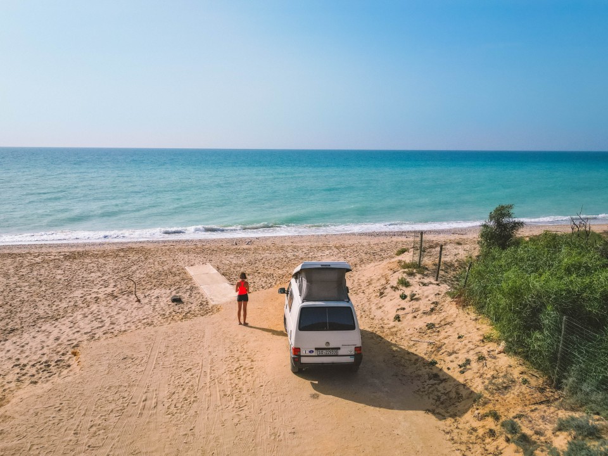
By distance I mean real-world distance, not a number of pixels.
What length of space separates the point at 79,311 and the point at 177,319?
12.6 ft

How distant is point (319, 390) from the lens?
8.41 m

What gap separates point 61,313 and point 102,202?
31.8 metres

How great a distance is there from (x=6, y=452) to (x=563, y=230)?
32.8 metres

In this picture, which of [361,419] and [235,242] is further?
[235,242]

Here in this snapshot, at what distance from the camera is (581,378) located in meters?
6.69

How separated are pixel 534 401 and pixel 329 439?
372 centimetres

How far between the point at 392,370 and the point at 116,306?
1023 cm

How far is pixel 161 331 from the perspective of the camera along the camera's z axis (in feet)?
38.7

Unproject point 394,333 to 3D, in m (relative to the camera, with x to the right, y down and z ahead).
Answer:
(2.62, 3.03, 11.02)

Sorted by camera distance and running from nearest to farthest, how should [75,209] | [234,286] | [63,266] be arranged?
1. [234,286]
2. [63,266]
3. [75,209]

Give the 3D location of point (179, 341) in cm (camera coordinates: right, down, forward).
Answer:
(-361, 328, 1111)

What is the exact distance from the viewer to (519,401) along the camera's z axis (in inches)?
273

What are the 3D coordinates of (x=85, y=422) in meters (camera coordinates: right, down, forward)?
(-4.33, 3.85, 7.57)

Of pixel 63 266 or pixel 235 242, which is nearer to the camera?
pixel 63 266

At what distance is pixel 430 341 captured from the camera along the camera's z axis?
996 cm

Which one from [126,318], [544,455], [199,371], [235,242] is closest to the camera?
[544,455]

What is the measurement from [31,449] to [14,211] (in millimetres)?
37507

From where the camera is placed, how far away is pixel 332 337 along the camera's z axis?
27.5ft

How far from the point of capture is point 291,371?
910cm

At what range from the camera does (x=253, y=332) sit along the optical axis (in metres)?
11.6

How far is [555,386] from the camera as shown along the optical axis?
23.3 feet

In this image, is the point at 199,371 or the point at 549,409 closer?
the point at 549,409
